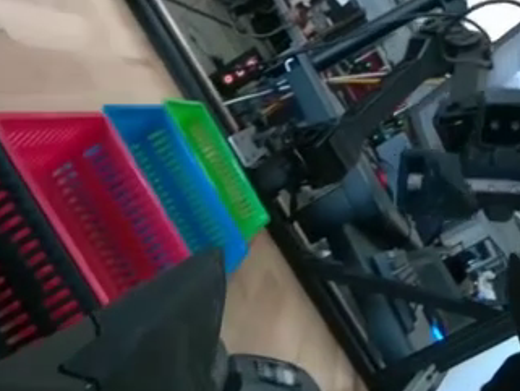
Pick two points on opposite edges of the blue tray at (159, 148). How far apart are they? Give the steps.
Real span: about 15.8 cm
Edge pixels: (132, 106), (233, 269)
Span in pixels = sqrt((233 - 132)^2 + (269 - 106)^2) = 192 px
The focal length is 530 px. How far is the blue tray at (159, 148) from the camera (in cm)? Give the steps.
Distance from the camera = focal length * real span / span in pixels = 530 * 15.8 / 192 = 43.6 cm
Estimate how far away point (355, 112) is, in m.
0.747
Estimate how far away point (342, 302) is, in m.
0.903
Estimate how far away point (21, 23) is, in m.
0.462
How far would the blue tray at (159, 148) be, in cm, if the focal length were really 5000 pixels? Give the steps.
Distance from the camera = focal length * real span / span in pixels = 5000 * 15.8 / 192 = 411.5 cm
